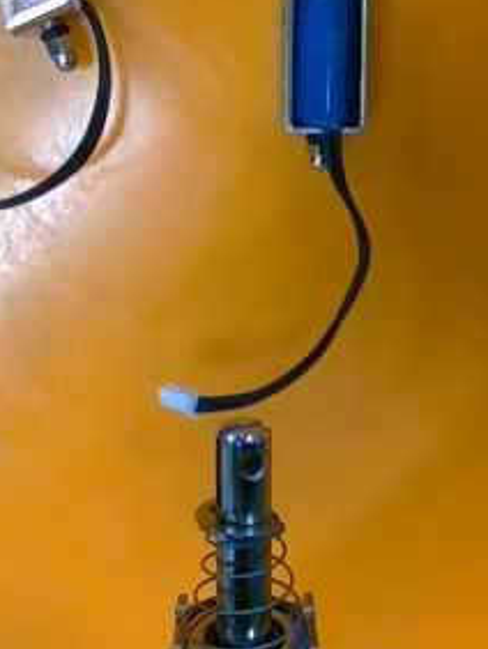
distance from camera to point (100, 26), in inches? about 6.8 inches
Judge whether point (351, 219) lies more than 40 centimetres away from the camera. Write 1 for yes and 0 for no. 0
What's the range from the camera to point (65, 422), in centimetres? about 20.7 centimetres
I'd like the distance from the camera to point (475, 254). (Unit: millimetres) about 197 millimetres
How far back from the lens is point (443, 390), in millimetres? about 207 millimetres
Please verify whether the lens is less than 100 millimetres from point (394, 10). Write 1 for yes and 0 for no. 0
